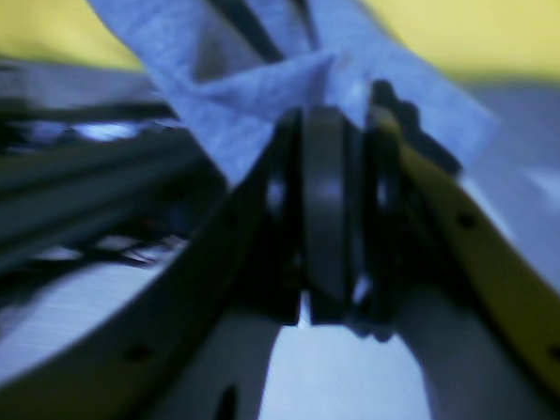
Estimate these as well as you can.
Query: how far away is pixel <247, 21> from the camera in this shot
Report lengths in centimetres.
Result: 16.4
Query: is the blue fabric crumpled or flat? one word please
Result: crumpled
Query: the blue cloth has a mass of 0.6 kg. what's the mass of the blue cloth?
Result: 0.6 kg
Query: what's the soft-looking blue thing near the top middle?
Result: it looks like a piece of blue cloth.
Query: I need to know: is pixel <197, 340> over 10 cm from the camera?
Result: no
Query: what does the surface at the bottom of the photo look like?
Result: it's a plain, pale grey surface that's out of focus.
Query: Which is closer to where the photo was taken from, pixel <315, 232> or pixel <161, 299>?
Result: pixel <161, 299>
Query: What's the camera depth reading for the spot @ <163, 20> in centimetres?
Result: 15.9
